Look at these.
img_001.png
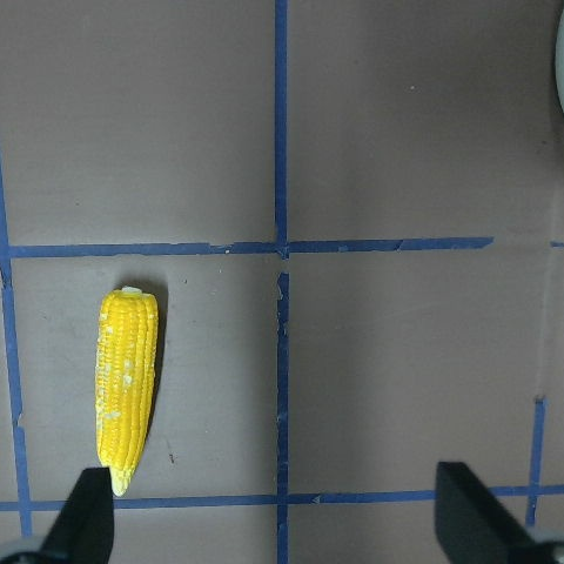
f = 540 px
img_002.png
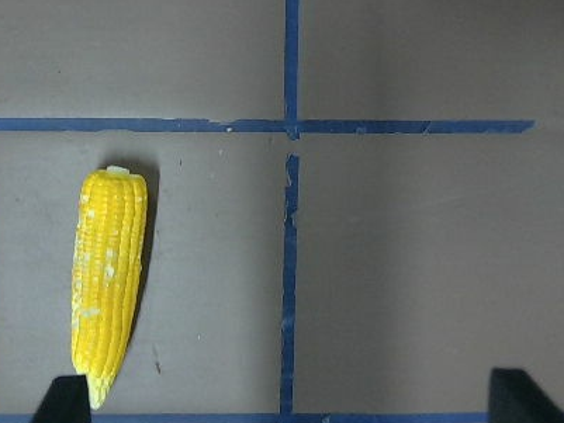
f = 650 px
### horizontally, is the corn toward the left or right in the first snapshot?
Left.

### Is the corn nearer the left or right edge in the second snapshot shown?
Left.

